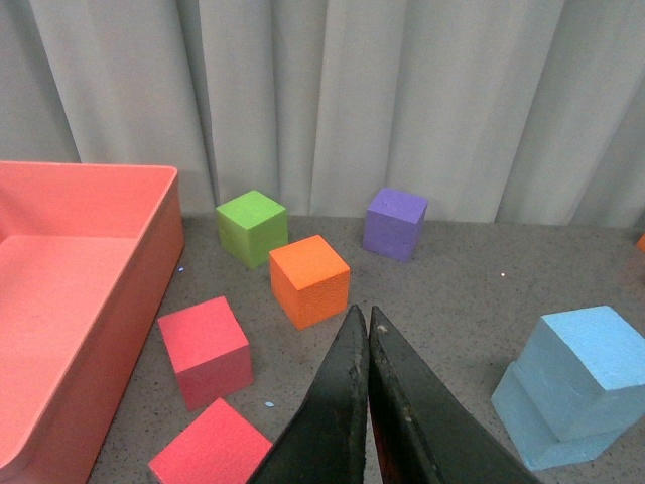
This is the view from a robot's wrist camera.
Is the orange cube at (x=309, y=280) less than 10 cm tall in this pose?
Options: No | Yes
Yes
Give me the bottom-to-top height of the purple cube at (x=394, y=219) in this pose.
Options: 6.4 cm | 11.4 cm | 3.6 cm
6.4 cm
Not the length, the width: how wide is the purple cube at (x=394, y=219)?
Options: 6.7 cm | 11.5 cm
6.7 cm
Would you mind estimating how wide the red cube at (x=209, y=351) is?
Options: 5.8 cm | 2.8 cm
5.8 cm
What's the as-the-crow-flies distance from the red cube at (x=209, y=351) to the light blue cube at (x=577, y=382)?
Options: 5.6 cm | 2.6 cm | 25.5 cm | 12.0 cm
25.5 cm
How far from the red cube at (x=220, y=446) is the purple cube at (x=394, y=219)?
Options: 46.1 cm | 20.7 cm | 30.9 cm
30.9 cm
